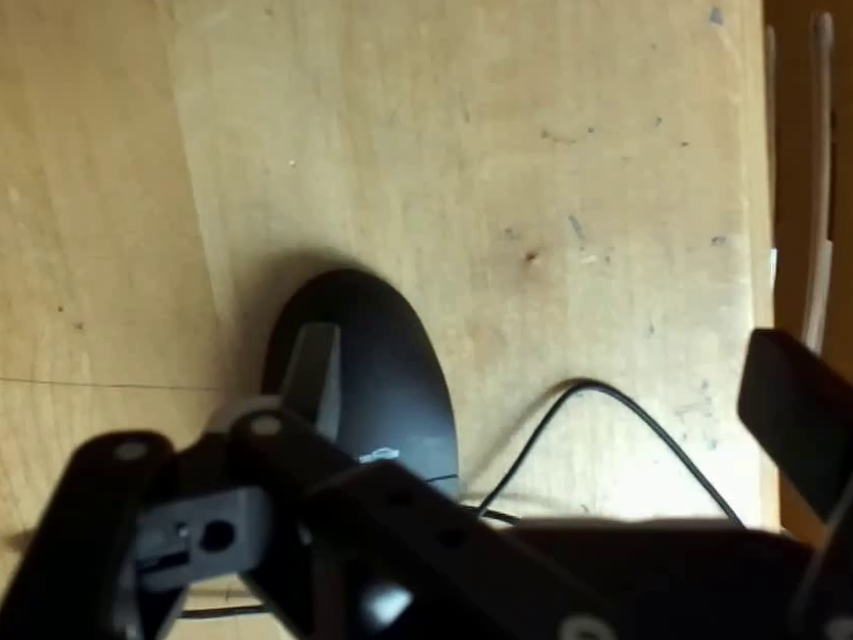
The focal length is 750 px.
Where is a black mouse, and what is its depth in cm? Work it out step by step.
Position in the image: (383, 413)
Endpoints: (284, 306), (456, 433)
Apparent size = sqrt((456 - 284)**2 + (433 - 306)**2) = 214 px
Physical size ~ 6.6 cm
Distance = focal length * physical size / apparent size = 750 * 6.6 / 214 = 23.1 cm
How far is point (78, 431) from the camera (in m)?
0.244
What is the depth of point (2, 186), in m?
0.225
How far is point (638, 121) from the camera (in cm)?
24.2
